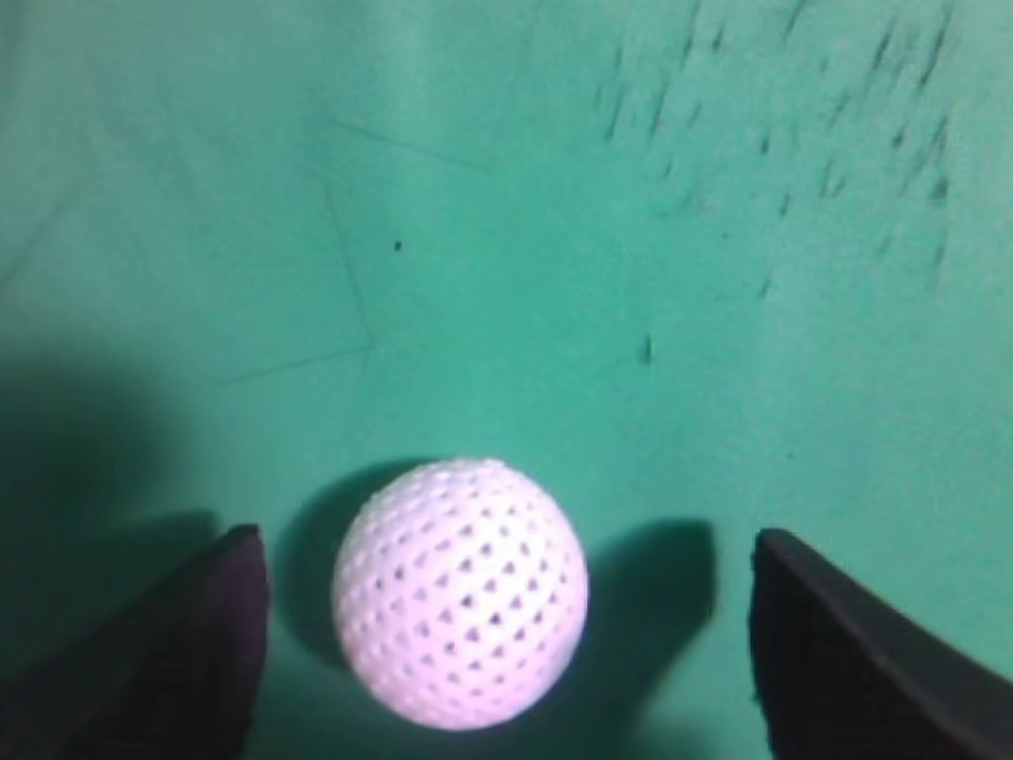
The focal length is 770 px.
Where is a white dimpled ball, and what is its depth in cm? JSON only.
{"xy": [461, 594], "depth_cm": 11.5}
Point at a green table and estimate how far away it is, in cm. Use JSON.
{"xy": [477, 208], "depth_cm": 13.5}
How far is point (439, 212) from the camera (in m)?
0.136
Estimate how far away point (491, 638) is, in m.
0.115
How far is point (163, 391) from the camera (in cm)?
14.9
